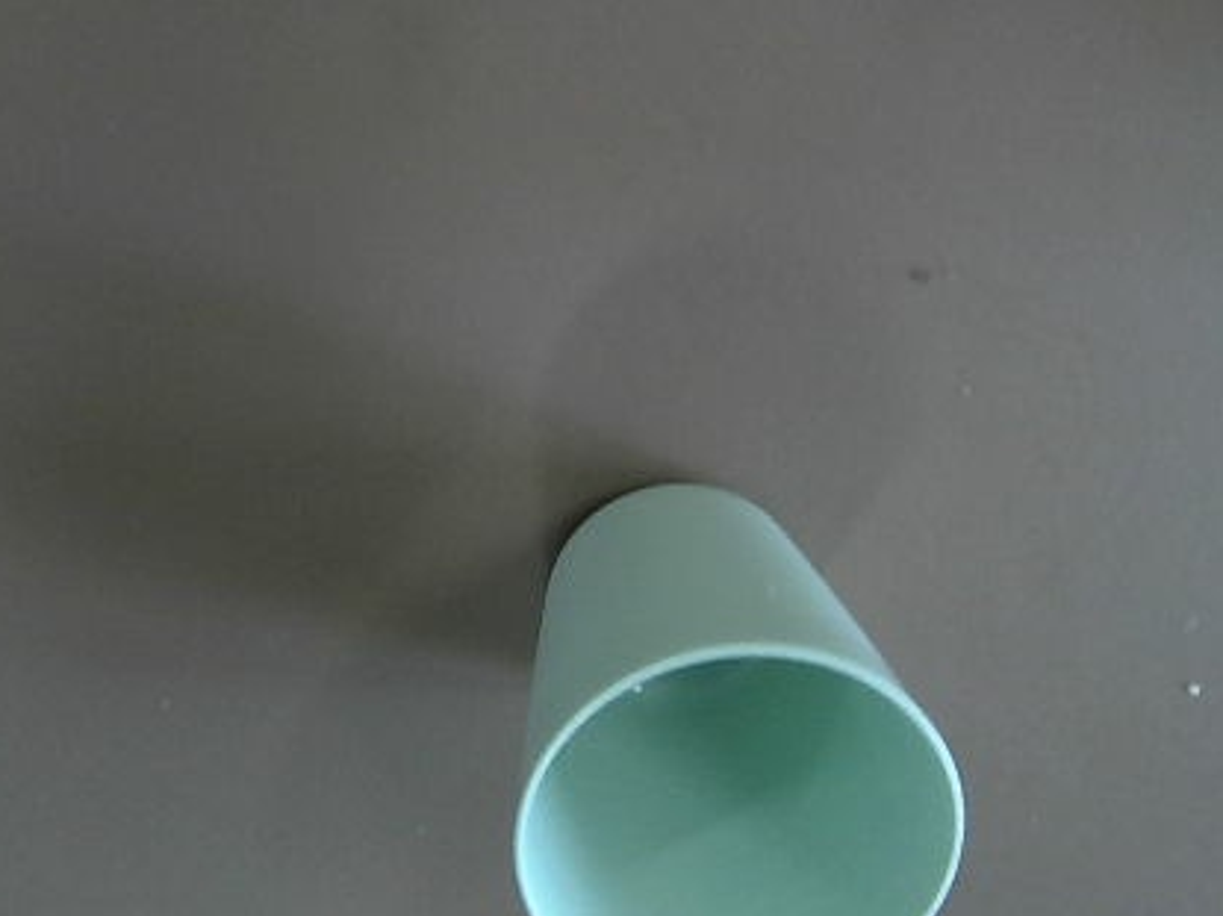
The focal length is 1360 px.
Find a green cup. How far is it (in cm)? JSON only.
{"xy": [729, 802], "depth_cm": 27.3}
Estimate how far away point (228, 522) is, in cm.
29.5
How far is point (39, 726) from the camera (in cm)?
30.7
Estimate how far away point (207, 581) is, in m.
0.30
